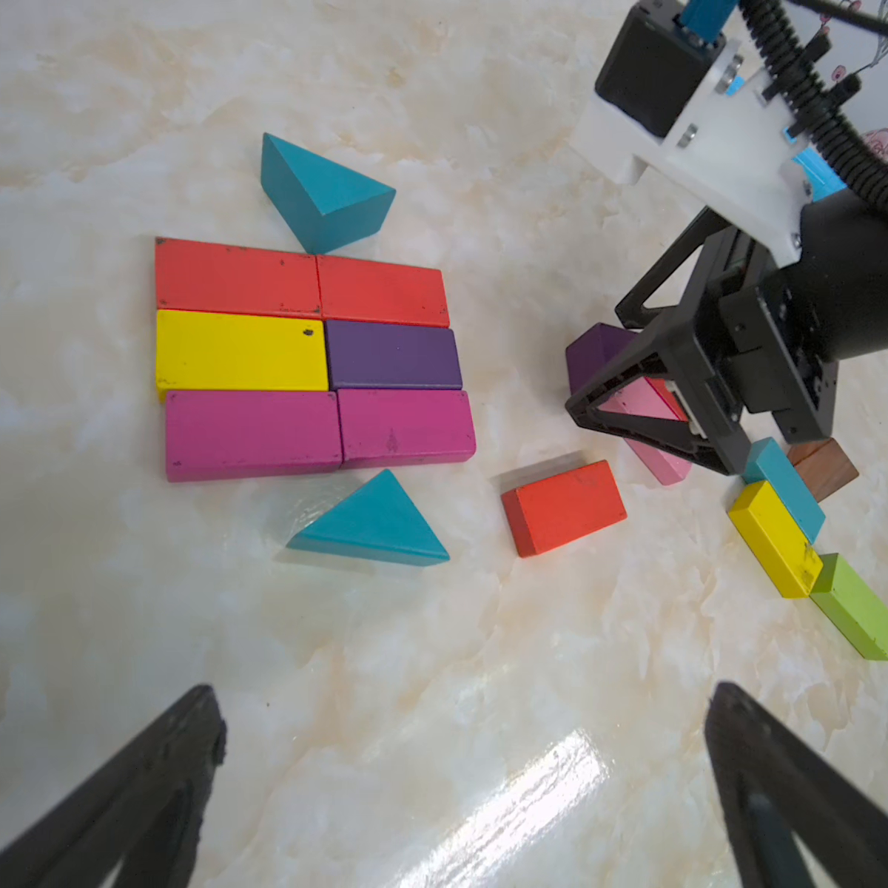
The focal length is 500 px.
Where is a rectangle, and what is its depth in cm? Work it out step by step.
Pixel: (230, 433)
Endpoints: (253, 391), (253, 476)
Size in the image = 476 - 391 = 85 px
Real size ~ 3.0 cm
Depth = focal length * real size / size in the image = 500 * 3.0 / 85 = 17.6 cm
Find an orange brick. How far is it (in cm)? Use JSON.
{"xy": [556, 510], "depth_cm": 23.3}
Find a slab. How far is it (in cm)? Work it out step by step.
Pixel: (378, 356)
Endpoints: (327, 354), (457, 355)
Size in the image = sqrt((457 - 327)**2 + (355 - 354)**2) = 130 px
Real size ~ 5.9 cm
Depth = focal length * real size / size in the image = 500 * 5.9 / 130 = 22.7 cm
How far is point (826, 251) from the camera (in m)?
0.167
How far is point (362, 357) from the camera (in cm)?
21.3
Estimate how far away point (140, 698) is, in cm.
15.9
